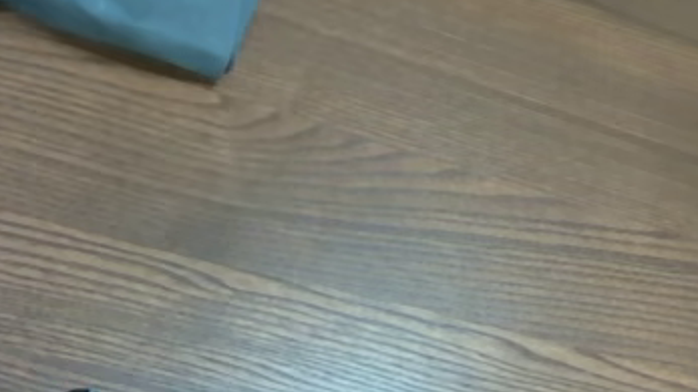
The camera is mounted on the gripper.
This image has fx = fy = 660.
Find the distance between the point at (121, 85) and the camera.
About 43.8 centimeters from the camera.
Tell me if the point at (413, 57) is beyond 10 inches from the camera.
yes
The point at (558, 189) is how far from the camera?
Roughly 49.5 centimeters from the viewpoint.
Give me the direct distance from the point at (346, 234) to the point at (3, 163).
That's roughly 20.1 centimeters.
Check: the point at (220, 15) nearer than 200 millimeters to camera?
no
